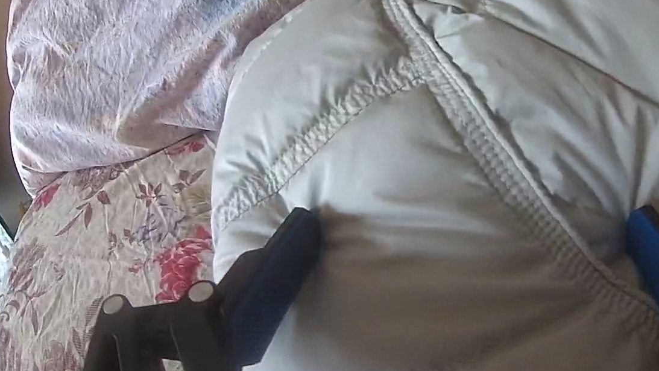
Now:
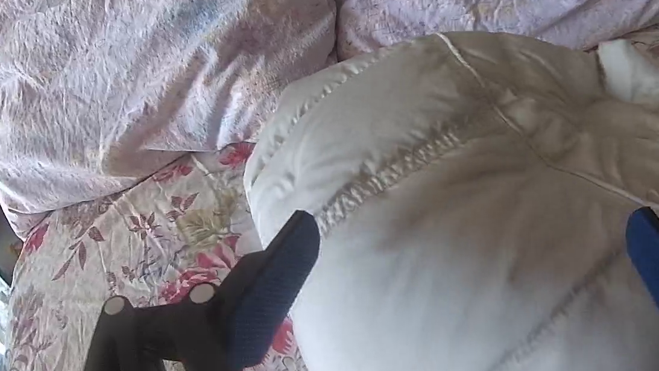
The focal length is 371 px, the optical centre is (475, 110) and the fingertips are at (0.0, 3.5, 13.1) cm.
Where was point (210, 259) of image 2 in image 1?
[208, 231]
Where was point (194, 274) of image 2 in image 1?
[190, 244]
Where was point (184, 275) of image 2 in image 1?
[180, 244]
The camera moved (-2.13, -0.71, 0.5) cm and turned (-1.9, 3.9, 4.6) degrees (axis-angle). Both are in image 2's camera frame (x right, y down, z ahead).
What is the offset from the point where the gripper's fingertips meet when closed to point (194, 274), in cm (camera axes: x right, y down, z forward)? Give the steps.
Same point in image 1: (190, 244)
Lens distortion: significant, but it mostly cancels in the depth
With the camera's turn undone = (190, 244) rotated by (1.9, -3.9, -4.6) degrees = (164, 262)
Parallax in x = 164 - 194 = -30 px
Pixels from centre = 164 - 475 = -311 px
Depth = (focal length · move right - pixels from centre · move ahead) / parallax = (371 · (-2.13) - (-311) · 0.5) / (-30) = (-790.23 - (-155.5)) / (-30) = -634.73 / (-30) = 21.2 cm
Right of the camera ≈ -22.6 cm
Down from the camera ≈ 13.2 cm
Offset = (right, down, depth) - fingertips = (-22.6, 13.2, 21.2) - (0.0, 3.5, 13.1) = (-22.6, 9.7, 8.1) cm
Would the fingertips close on that exact spot? no
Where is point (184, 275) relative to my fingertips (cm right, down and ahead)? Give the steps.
Same point in image 1: (180, 244)
Lens distortion: significant, but it mostly cancels in the depth
With the camera's turn undone = (180, 244) rotated by (1.9, -3.9, -4.6) degrees = (153, 263)
Parallax in x = 153 - 184 = -31 px
Pixels from centre = 153 - 475 = -322 px
Depth = (focal length · move right - pixels from centre · move ahead) / parallax = (371 · (-2.13) - (-322) · 0.5) / (-31) = (-790.23 - (-161)) / (-31) = -629.23 / (-31) = 20.3 cm
Right of the camera ≈ -23.1 cm
Down from the camera ≈ 13.1 cm
Offset = (right, down, depth) - fingertips = (-23.1, 13.1, 20.3) - (0.0, 3.5, 13.1) = (-23.1, 9.6, 7.2) cm
Would the fingertips close on that exact spot? no
